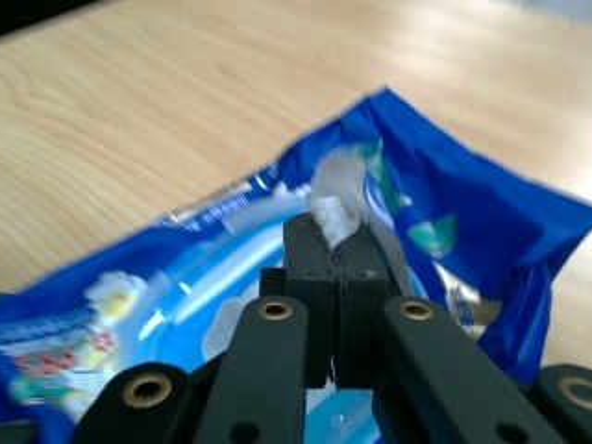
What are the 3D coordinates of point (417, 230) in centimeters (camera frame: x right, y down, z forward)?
(5.1, 0.4, 17.0)

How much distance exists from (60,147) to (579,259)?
0.278 m

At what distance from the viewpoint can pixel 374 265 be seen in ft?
0.272

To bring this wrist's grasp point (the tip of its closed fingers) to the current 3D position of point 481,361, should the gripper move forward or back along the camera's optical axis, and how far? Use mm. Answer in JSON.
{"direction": "back", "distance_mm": 54}

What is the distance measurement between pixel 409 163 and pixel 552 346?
92mm

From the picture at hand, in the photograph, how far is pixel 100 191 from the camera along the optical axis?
0.681ft

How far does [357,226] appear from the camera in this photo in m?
0.100

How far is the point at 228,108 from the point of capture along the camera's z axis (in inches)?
10.07

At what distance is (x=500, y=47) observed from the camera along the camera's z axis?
12.22 inches

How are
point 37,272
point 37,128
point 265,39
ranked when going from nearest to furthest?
point 37,272 < point 37,128 < point 265,39

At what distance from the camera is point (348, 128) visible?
0.646 feet

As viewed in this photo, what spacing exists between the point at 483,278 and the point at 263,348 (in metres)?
0.128

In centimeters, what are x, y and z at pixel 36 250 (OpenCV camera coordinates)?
(-12.1, 1.3, 18.3)

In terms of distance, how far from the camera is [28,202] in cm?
20.2

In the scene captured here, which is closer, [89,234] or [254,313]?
[254,313]

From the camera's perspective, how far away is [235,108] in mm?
256

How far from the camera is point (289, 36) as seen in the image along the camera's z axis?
12.58 inches

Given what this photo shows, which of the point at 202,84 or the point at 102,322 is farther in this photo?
the point at 202,84

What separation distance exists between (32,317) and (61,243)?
0.232 ft

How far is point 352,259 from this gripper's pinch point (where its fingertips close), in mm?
29

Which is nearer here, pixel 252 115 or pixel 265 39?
pixel 252 115

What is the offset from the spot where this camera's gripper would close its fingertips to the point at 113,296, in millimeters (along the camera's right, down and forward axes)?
(-72, 18, 30)

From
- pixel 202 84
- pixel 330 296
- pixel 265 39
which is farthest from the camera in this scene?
pixel 265 39

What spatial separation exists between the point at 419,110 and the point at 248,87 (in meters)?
0.113

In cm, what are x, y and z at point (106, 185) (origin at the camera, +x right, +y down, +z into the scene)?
(-10.1, -1.9, 21.0)

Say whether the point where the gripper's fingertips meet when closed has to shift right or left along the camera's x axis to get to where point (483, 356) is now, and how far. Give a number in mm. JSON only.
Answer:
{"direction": "right", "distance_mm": 21}
